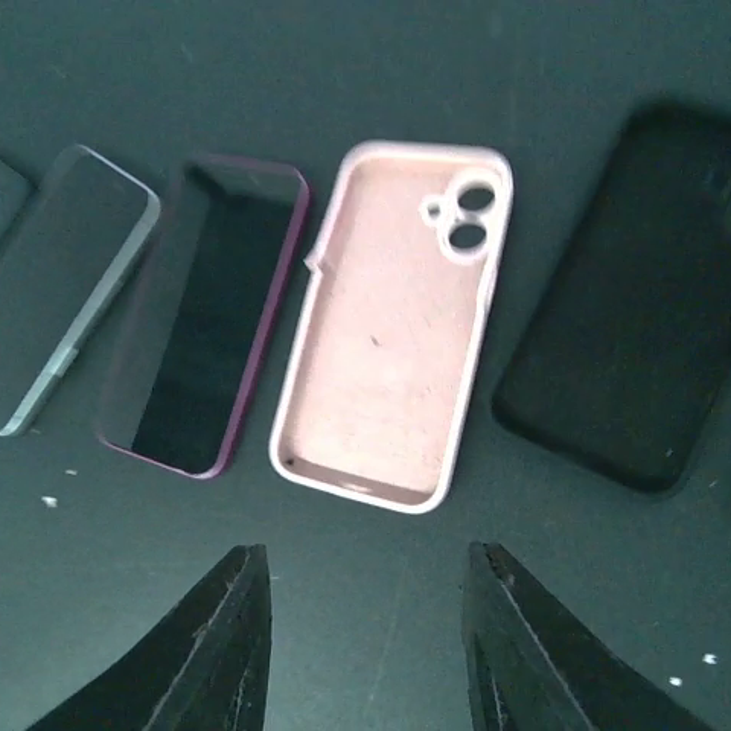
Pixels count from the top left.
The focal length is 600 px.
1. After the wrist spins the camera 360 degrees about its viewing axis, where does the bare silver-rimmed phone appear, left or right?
left
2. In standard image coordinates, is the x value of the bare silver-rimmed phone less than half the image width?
yes
